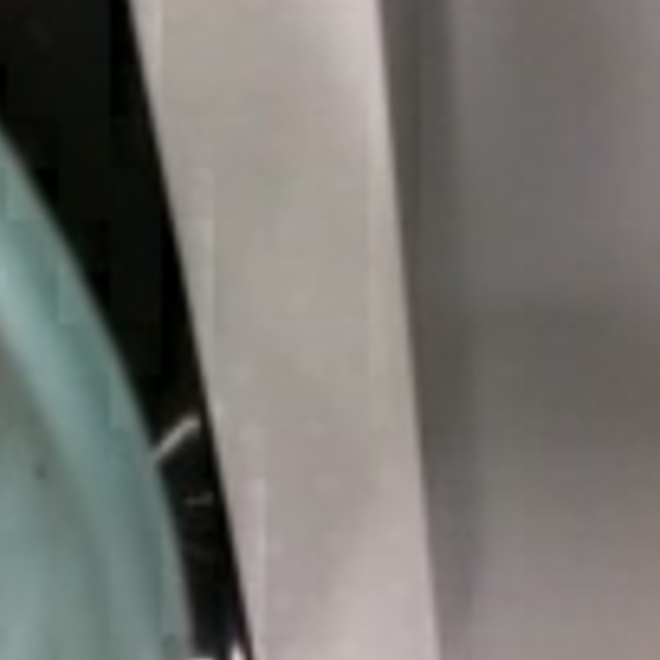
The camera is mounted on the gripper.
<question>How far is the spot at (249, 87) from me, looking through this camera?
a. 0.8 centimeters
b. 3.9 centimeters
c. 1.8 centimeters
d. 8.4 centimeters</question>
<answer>d</answer>
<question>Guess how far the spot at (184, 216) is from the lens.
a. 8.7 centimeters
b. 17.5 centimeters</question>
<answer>a</answer>
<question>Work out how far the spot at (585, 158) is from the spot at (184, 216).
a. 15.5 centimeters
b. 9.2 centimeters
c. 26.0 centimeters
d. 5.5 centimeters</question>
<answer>d</answer>
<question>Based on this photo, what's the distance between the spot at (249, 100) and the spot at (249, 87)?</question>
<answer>0.1 centimeters</answer>
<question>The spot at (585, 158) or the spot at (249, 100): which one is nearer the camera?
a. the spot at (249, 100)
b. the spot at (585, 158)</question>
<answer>a</answer>
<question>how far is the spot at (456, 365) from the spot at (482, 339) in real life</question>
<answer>0.5 centimeters</answer>
